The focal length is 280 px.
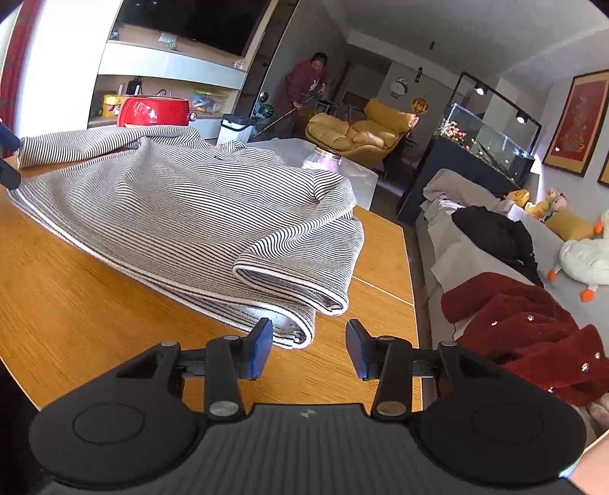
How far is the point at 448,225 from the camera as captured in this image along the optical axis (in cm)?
141.4

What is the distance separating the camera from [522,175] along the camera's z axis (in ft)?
6.733

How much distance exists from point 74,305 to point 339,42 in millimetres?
5757

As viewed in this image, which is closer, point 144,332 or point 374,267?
point 144,332

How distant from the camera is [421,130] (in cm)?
522.6

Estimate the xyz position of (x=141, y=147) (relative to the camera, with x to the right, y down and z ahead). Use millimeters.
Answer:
(-233, -156, 326)

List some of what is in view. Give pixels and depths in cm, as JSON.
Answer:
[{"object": "red coat", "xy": [533, 335], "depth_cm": 44.6}, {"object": "sweater", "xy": [198, 213], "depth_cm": 26.3}]

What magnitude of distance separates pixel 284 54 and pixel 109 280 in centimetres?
369.6

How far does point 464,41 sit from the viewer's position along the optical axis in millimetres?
2747

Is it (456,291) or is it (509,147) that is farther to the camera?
(509,147)

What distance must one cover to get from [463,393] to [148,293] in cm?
19.6

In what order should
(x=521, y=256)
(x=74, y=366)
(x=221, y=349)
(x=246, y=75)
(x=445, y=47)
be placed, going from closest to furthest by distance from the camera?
(x=221, y=349), (x=74, y=366), (x=521, y=256), (x=246, y=75), (x=445, y=47)

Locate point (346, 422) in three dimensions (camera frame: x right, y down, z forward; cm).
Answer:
(0.8, 3.4, 5.3)

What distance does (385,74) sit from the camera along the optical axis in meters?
5.071

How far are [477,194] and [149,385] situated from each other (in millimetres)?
2523

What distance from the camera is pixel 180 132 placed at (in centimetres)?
40.6

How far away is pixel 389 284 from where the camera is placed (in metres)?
0.328

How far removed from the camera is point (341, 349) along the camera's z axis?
0.212 meters
